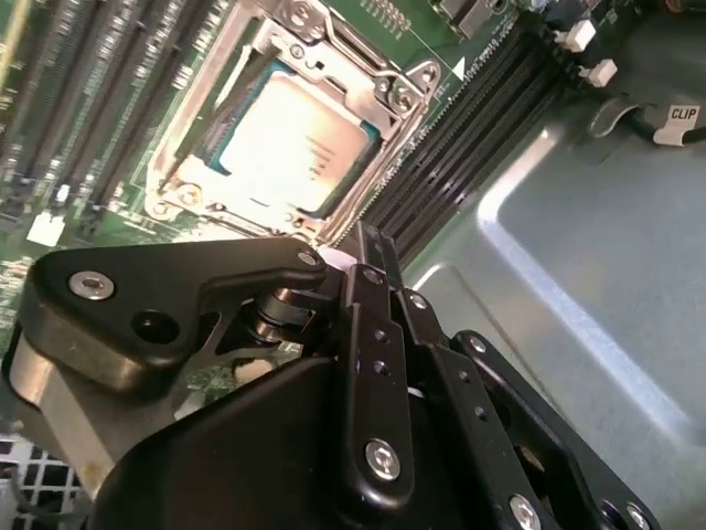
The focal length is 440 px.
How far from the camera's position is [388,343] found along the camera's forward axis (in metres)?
0.090

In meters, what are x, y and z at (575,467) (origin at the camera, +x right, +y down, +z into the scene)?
(0.044, 0.040, 0.086)

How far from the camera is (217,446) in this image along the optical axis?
60mm

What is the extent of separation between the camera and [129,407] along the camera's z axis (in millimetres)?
65

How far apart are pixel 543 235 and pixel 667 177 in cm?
4.6

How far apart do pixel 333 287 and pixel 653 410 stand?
10.3 centimetres

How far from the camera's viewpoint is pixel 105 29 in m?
0.118

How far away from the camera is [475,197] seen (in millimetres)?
202

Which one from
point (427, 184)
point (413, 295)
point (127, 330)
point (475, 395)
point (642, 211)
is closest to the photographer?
point (127, 330)

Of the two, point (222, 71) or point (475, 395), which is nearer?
point (475, 395)

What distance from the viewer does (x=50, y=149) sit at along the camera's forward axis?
132 millimetres

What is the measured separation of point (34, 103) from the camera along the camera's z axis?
12.3cm

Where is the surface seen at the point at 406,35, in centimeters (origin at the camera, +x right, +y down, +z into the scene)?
(1.8, -7.7, 14.6)

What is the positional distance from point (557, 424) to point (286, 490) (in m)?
0.067

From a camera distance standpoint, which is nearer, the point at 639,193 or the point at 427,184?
the point at 639,193

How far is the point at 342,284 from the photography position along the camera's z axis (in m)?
0.117

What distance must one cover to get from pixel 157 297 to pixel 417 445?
0.170 feet
